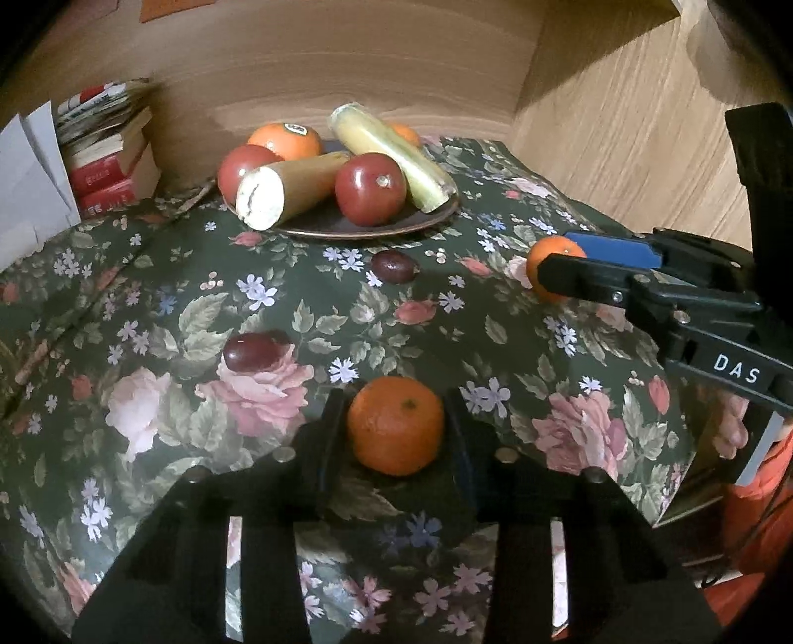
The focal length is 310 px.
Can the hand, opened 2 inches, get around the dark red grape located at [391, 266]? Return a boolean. True
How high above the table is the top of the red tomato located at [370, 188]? 2.2 inches
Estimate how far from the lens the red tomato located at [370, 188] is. 6.8 inches
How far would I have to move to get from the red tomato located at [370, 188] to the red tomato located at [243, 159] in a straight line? 3.5 inches
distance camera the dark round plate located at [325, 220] 7.7 inches
